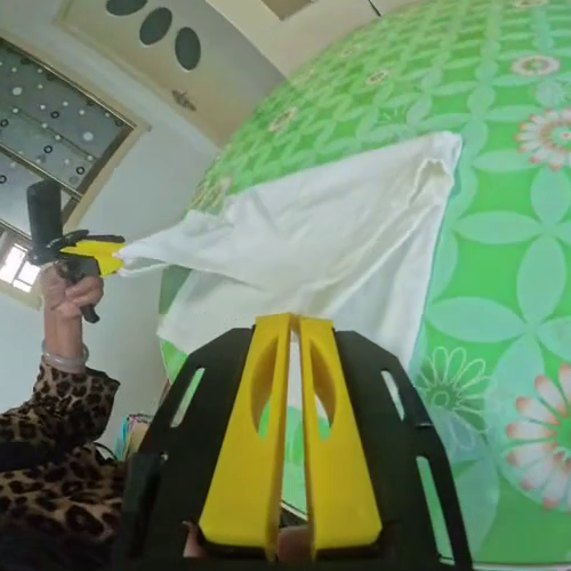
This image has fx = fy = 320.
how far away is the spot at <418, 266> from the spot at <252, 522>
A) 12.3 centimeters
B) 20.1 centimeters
B
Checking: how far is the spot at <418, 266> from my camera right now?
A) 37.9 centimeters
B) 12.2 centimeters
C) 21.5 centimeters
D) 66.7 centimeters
C
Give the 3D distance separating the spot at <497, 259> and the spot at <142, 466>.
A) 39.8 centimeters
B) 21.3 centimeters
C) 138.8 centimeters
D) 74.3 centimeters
B
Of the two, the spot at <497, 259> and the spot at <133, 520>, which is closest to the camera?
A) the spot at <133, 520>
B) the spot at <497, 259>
A
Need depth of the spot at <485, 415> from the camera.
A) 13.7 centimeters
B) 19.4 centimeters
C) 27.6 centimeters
A
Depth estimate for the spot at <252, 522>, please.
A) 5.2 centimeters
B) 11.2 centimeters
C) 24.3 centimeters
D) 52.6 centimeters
A
